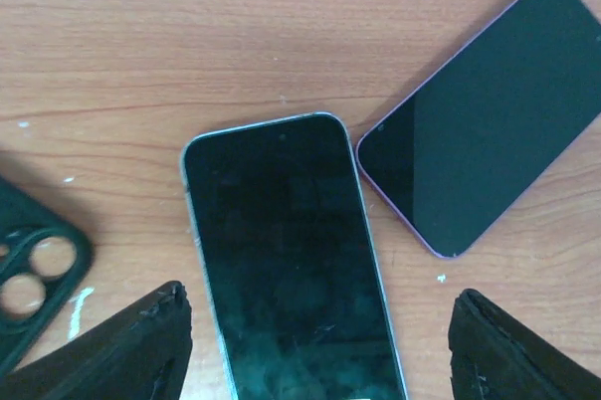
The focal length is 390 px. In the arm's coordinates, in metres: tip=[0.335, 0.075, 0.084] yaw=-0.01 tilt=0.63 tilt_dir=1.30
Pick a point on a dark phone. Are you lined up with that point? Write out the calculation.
Dark phone: pixel (465, 144)
Where the gripper would land, going straight down: (295, 266)
Offset right in the picture ~ 0.079 m
Offset up in the picture ~ 0.053 m
Picture right, in the arm's axes = (cos(yaw), sin(yaw)) = (cos(-0.01), sin(-0.01)) = (1.000, -0.010)
Picture up, in the arm's axes = (-sin(yaw), cos(yaw)) = (0.010, 1.000)
Move = offset right * picture right + offset up * picture up = 0.079 * (1.000, -0.010) + 0.053 * (0.010, 1.000) = (0.080, 0.052) m
New position = tip + move = (0.335, 0.075) + (0.080, 0.052) = (0.415, 0.127) m
Distance to move = sqrt(0.080**2 + 0.052**2) = 0.095 m
Lined up (within 0.02 m)? 0.095 >= 0.02, so no
